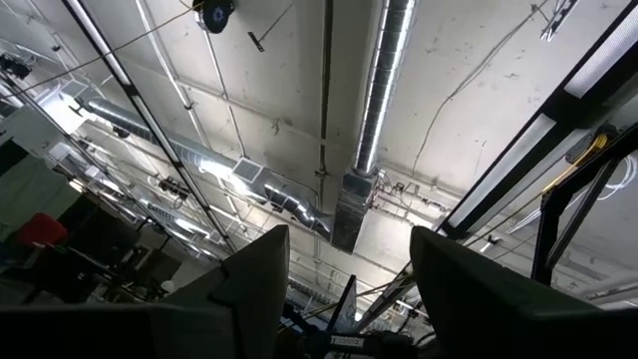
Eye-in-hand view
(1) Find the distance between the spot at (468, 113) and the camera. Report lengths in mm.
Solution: Looks like 2117 mm.
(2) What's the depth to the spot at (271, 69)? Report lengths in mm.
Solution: The camera is 2569 mm from the spot at (271, 69).
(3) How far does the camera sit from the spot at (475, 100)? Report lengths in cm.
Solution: 202.6 cm, roughly.
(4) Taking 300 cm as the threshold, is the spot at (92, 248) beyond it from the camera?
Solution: Yep.
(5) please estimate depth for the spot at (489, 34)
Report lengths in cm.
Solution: Close to 168.8 cm.
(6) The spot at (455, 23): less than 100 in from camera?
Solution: Yep.
